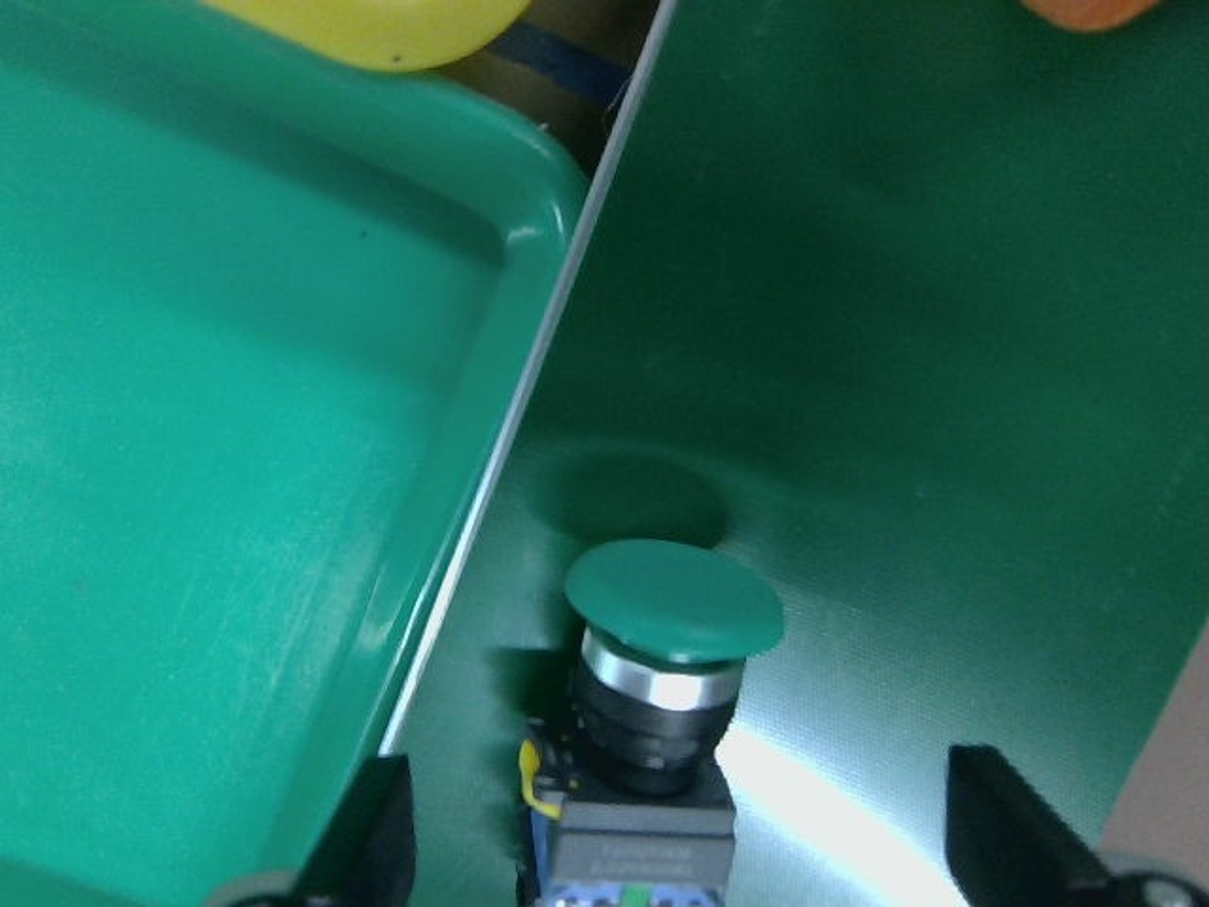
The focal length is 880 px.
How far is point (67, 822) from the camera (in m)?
0.24
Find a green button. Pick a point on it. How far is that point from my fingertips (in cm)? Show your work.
Where the fingertips would meet: pixel (672, 770), depth ~ 16.0 cm
Green button: pixel (686, 605), depth ~ 15.4 cm
Ahead = object depth - fingertip depth = 15.4 - 16.0 = -0.6 cm
Right of the fingertips ~ 0.2 cm
Down from the fingertips ~ -3.1 cm
Straight-line distance = sqrt(ahead**2 + right**2 + down**2) = sqrt((-0.6)**2 + 0.2**2 + (-3.1)**2) = 3.2 cm
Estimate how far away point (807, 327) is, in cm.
16.4
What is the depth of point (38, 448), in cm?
21.8
